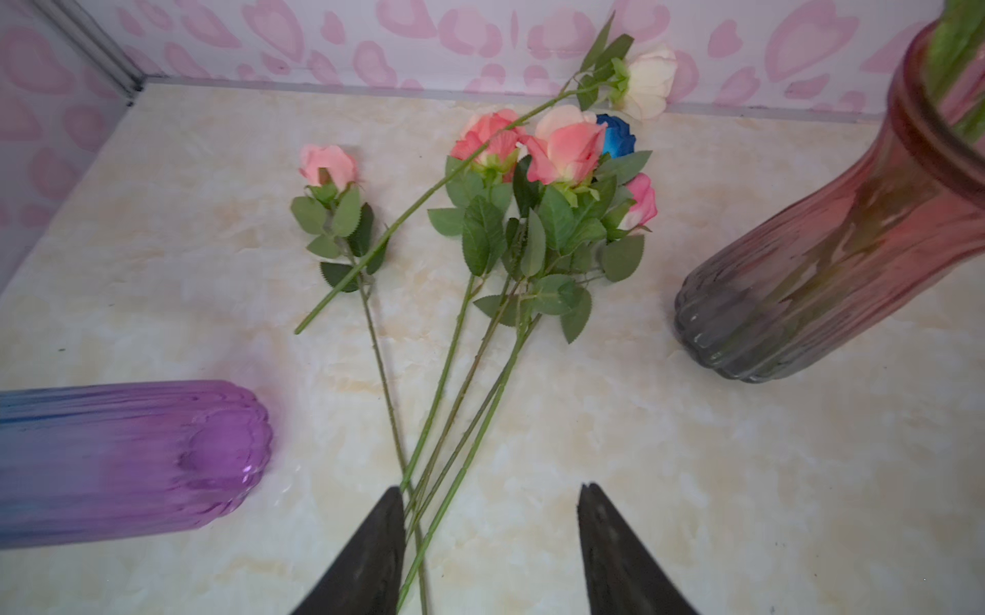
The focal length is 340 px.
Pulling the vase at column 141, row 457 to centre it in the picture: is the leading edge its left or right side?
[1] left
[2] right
2
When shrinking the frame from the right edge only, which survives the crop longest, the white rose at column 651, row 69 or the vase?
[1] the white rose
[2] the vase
2
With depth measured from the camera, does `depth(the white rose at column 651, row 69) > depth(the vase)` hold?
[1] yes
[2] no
1
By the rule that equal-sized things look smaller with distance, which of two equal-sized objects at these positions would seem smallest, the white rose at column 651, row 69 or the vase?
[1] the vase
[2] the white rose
2
